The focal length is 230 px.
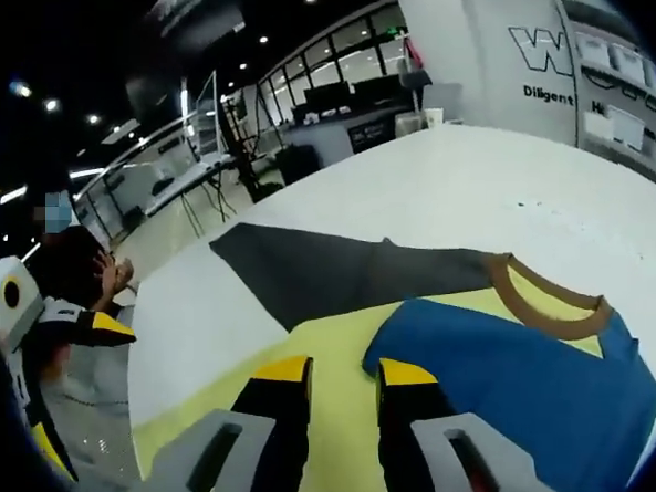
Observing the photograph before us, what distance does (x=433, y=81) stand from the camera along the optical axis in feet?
5.815

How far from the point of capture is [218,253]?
385mm

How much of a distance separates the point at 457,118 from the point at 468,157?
1.753 meters

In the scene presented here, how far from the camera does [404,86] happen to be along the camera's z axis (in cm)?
194.7

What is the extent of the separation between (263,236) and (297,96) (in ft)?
19.063

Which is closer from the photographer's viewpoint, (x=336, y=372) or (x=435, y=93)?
(x=336, y=372)

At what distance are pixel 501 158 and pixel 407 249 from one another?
15.51 inches

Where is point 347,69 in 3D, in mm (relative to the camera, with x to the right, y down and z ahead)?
(312, -3199, 3333)

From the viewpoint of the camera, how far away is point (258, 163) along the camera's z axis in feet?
13.009

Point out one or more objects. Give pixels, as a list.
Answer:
- seated person [71, 274]

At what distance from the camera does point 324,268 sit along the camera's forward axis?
0.874 ft

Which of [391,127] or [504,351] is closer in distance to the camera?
[504,351]

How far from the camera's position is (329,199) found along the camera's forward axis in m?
0.425

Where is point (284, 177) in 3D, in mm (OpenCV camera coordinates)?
(-526, -831, 2729)

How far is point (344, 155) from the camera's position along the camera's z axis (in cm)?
211.1

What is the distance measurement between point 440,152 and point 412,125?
1756mm

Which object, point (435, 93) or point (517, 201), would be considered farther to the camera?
point (435, 93)

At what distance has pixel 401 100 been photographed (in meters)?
2.142
